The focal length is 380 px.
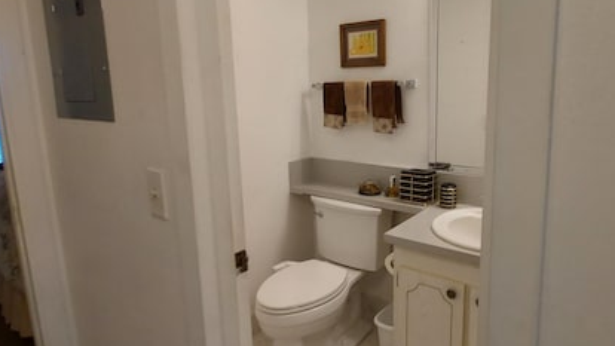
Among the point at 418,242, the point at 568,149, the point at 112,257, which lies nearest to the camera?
the point at 568,149

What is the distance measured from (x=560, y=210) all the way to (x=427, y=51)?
5.24 feet

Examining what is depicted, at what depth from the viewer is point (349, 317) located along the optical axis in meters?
2.17

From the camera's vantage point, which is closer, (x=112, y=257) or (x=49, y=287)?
(x=112, y=257)

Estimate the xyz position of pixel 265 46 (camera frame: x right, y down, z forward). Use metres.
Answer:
(-0.21, -0.69, 2.12)

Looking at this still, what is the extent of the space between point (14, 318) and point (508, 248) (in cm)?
256

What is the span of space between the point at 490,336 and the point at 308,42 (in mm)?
2104

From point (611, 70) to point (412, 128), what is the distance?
1.63 m

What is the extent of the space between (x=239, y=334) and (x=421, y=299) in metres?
0.81

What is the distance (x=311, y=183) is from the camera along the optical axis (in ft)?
7.99

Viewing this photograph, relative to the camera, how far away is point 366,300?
227cm

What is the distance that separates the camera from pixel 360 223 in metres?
1.98

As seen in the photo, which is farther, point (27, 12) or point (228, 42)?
point (27, 12)

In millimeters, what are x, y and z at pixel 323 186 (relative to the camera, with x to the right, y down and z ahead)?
(115, 78, 2341)

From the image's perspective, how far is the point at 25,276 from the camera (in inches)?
55.4

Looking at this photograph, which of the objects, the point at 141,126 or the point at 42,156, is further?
the point at 42,156

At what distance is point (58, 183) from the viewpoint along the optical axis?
4.46 ft

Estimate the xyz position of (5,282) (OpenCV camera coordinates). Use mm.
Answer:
(-1534, 564, 2325)

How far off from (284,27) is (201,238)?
1647 mm

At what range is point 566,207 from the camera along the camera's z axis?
400 mm

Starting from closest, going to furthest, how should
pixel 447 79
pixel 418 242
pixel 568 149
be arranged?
pixel 568 149 < pixel 418 242 < pixel 447 79

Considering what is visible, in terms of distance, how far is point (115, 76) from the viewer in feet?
3.27

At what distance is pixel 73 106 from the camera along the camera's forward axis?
46.5 inches
